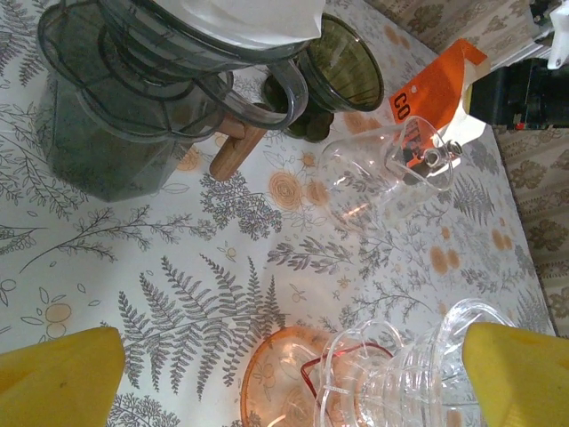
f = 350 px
Compute the depth of the filter packet located at (442, 79) in camera coordinates. 44.6 cm
Of the surface at (482, 402) and the surface at (300, 15), which sits deeper in the scene? The surface at (300, 15)
Is the surface at (131, 324) more distant from the camera than 50 cm? (Y/N) N
Between the surface at (482, 402) and the filter packet located at (442, 79), what's the distance? 44.9 cm
Tell me the distance from the viewpoint to the surface at (412, 159). 36.8 cm
Find the distance between the surface at (30, 357) and the camera. 7.3 cm
Tell me how far it is between the surface at (133, 75) and the surface at (300, 15). 9.2 cm
